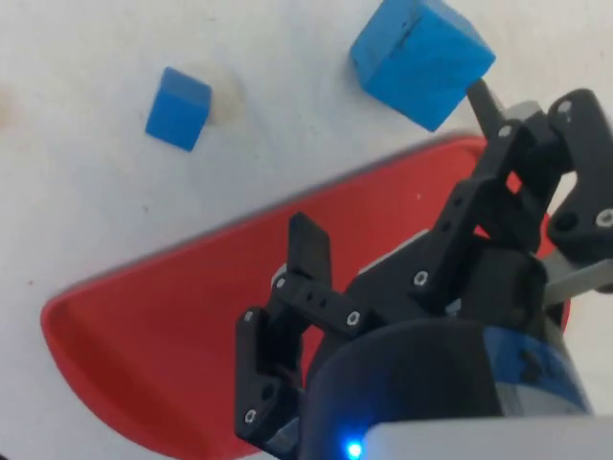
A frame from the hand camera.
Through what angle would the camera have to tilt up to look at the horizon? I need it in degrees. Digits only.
50

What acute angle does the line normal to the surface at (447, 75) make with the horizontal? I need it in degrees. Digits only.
88

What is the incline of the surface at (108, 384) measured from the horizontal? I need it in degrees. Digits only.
49

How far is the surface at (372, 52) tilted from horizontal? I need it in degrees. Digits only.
89

